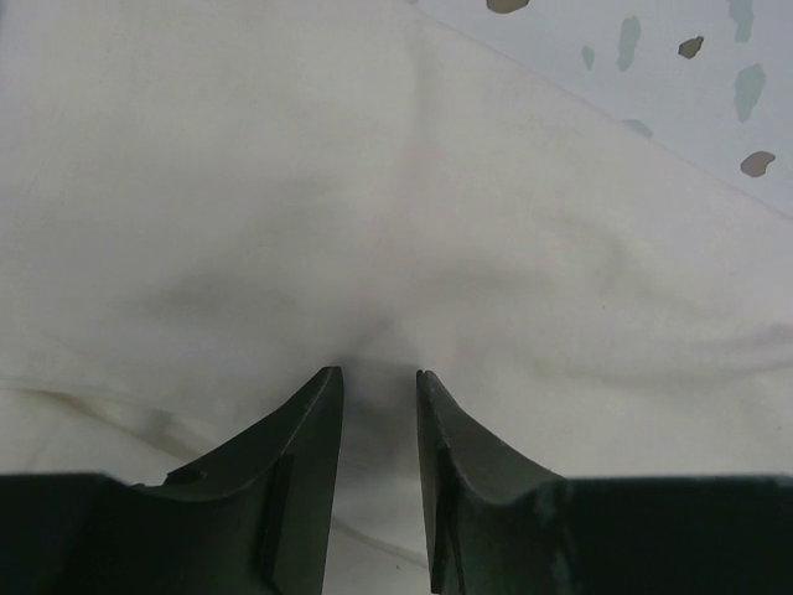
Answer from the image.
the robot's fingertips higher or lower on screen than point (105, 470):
Higher
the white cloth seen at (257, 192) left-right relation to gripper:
Left
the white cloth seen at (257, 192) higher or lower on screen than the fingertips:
Higher
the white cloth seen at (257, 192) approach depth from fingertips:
3.8 cm
